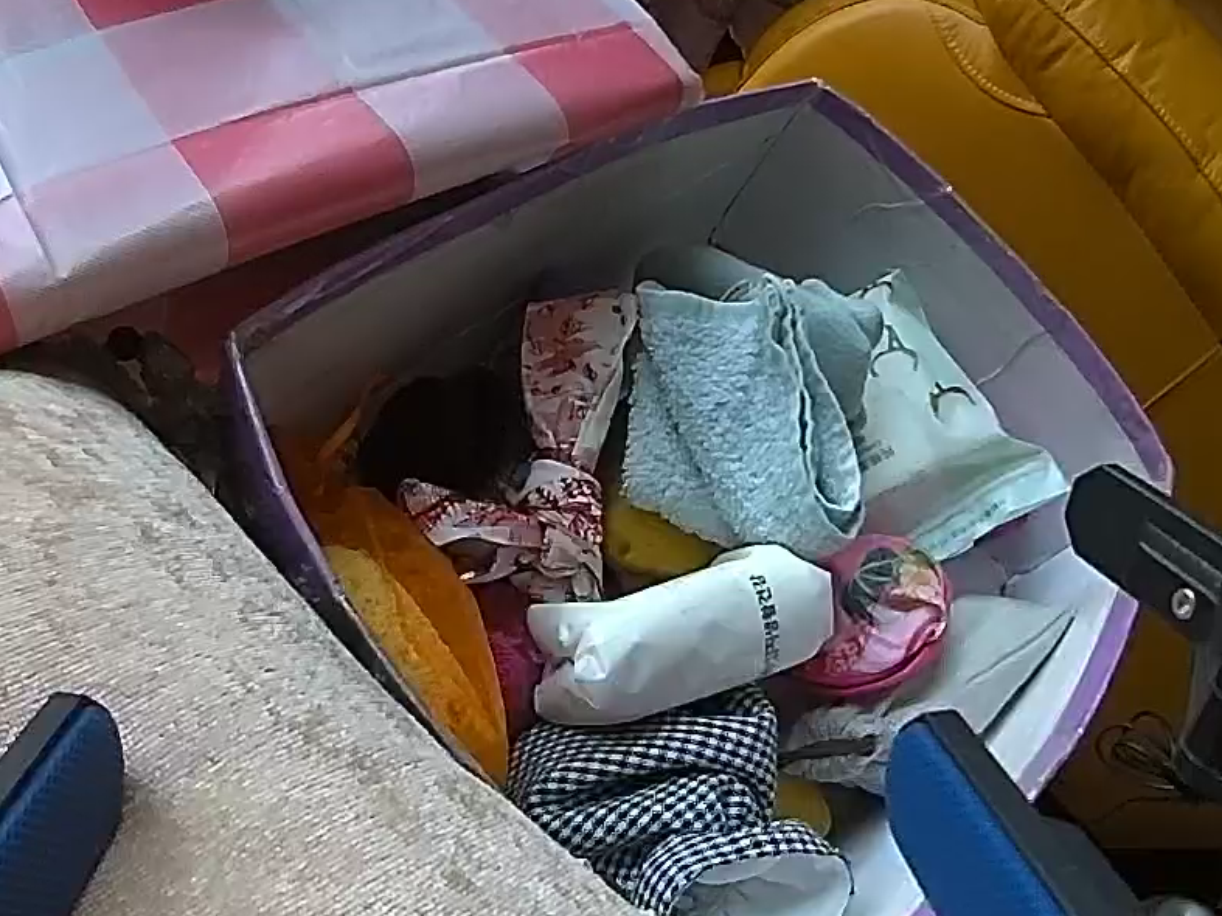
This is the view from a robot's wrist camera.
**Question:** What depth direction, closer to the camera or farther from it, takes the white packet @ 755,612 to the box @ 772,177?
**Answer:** Farther

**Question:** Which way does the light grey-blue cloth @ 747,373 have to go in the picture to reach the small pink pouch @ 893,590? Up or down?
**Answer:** Down

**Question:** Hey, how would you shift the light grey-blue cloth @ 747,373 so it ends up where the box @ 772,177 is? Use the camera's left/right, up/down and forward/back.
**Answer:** Right: 0.046 m, up: 0.100 m, forward: 0.117 m

